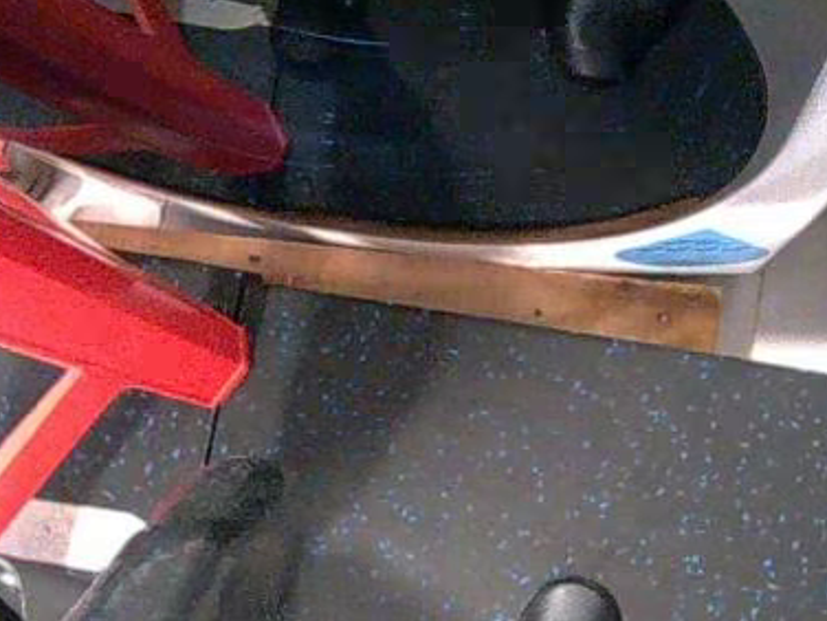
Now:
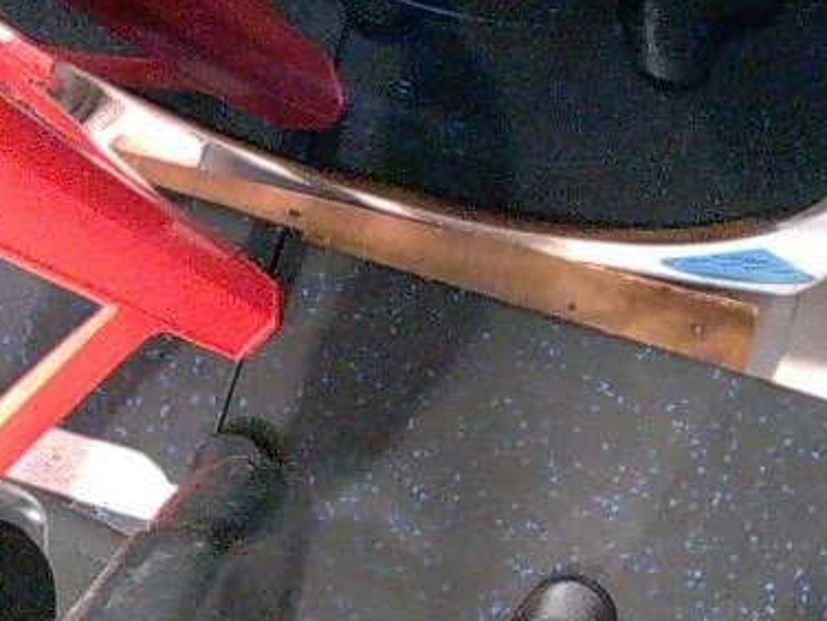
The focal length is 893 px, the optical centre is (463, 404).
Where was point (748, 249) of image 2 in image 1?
[695, 231]
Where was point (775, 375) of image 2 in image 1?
[745, 352]
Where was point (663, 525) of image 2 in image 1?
[653, 515]
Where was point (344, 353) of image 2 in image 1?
[317, 387]
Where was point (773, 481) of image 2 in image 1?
[757, 456]
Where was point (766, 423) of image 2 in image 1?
[742, 400]
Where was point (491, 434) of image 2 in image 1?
[472, 449]
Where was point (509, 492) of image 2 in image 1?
[497, 503]
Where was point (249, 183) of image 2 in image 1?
[207, 236]
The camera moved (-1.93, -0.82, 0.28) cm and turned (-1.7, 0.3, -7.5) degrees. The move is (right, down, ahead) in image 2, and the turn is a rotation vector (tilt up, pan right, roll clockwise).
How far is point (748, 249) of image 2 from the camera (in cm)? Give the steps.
Match in image 1: (695, 231)
Lens distortion: small
Without the rotation = (695, 231) rotated by (1.7, -0.3, 7.5) degrees = (714, 235)
Parallax in x = 714 - 748 = -34 px
Pixels from centre = 714 - 463 = 251 px
Depth = (focal length * move right - pixels from centre * move ahead) / parallax = (893 * (-1.93) - 251 * 0.28) / (-34) = (-1723.49 - 70.28) / (-34) = -1793.77 / (-34) = 52.8 cm
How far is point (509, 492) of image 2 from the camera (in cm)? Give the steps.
Match in image 1: (497, 503)
Lens distortion: small
Without the rotation = (497, 503) rotated by (1.7, -0.3, 7.5) degrees = (481, 480)
Parallax in x = 481 - 509 = -28 px
Pixels from centre = 481 - 463 = 18 px
Depth = (focal length * move right - pixels from centre * move ahead) / parallax = (893 * (-1.93) - 18 * 0.28) / (-28) = (-1723.49 - 5.04) / (-28) = -1728.53 / (-28) = 61.7 cm
